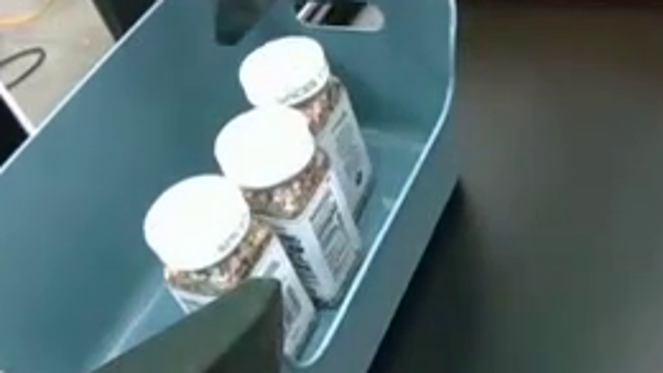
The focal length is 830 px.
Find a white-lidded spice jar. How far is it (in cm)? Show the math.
Position in the image: (274, 162)
Endpoints: (268, 221), (332, 175)
Span in the image = √((332 − 268)² + (221 − 175)²) = 79 px
Physical span ≈ 4.0 cm
Depth = focal length × physical span ÷ span in the image = 830 × 4.0 ÷ 79 = 42.0 cm
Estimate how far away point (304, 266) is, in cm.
40.9
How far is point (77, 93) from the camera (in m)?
0.434
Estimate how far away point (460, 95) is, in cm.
55.3
